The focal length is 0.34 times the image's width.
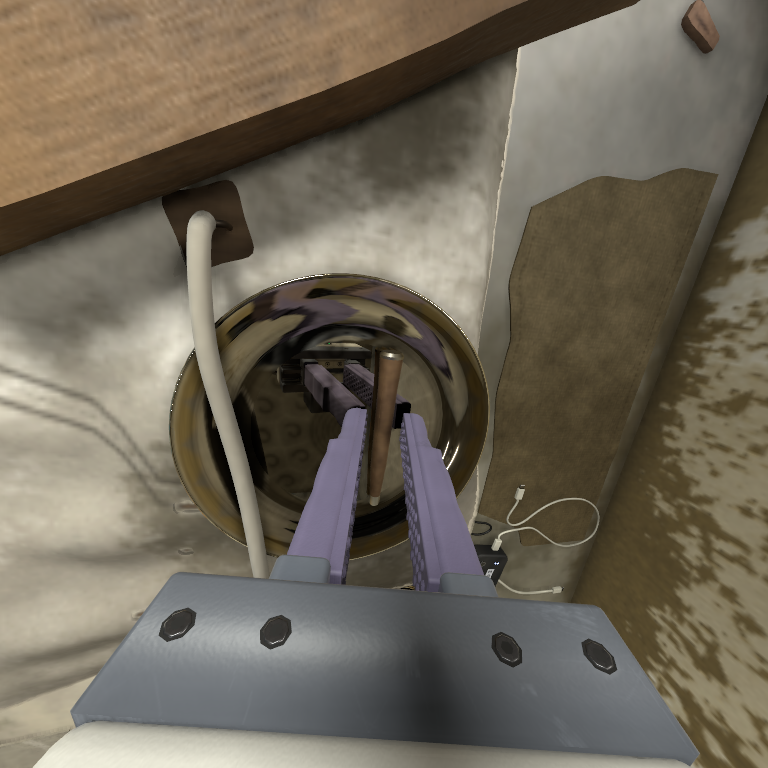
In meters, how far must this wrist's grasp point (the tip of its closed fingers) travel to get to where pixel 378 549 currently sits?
0.082

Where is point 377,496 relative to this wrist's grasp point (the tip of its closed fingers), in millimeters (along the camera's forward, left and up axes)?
(10, 4, -44)

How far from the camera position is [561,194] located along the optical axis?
0.339 meters

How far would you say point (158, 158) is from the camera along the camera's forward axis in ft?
0.339

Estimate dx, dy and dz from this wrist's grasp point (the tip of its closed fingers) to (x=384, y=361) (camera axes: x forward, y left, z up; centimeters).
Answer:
(-1.8, 0.0, 3.4)

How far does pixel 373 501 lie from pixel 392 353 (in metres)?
0.091

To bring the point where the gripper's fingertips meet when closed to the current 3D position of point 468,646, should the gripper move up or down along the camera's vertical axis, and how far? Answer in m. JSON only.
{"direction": "down", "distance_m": 0.019}

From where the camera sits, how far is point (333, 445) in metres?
0.122

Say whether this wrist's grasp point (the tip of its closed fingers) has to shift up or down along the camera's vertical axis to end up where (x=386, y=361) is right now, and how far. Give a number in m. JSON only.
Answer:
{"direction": "up", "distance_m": 0.034}

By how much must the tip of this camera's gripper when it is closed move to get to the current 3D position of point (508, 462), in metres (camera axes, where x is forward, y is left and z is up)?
(0.278, -0.188, -0.095)

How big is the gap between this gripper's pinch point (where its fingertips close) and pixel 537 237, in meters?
0.322

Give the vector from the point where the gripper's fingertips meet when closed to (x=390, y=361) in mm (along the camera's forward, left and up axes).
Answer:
(-19, -3, 34)

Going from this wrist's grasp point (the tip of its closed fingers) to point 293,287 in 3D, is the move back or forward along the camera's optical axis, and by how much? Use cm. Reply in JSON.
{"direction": "back", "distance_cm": 3.8}

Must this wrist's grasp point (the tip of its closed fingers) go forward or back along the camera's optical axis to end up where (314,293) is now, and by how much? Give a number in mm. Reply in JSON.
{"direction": "back", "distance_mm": 35}

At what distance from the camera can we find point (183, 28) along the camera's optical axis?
0.302ft

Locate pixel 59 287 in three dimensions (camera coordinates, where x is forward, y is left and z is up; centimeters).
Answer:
(13.1, 14.4, 4.3)

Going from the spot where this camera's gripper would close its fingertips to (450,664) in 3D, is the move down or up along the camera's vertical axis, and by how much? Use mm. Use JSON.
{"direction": "down", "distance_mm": 20}

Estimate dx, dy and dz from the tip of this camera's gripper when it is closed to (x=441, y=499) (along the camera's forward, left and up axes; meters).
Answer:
(-0.070, -0.019, -0.015)
